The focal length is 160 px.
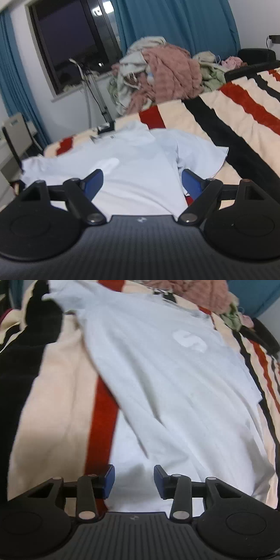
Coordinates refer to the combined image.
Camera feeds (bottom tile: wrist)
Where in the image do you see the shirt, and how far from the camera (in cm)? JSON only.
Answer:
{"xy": [165, 383], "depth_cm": 25.9}

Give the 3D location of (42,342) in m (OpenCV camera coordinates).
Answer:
(-0.152, -0.124, 0.199)

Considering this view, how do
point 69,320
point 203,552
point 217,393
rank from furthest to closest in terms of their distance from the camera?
point 217,393
point 69,320
point 203,552

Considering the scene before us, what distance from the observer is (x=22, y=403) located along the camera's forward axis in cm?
15.9

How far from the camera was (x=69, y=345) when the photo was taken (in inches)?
8.37

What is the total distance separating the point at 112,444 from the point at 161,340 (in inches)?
9.46

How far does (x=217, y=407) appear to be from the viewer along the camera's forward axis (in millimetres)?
290

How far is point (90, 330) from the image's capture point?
23.7 centimetres

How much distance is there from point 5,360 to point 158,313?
0.364m

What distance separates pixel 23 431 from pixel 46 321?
20.3 centimetres

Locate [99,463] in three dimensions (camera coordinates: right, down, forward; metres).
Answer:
(-0.047, 0.050, 0.180)

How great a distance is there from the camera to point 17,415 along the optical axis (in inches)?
5.97

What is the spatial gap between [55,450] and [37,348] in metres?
0.157

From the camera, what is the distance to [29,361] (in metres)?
0.178

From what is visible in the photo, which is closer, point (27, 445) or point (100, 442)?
point (27, 445)

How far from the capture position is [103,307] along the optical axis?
0.267 metres

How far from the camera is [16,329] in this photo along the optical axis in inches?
7.81

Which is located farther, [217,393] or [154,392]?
[217,393]
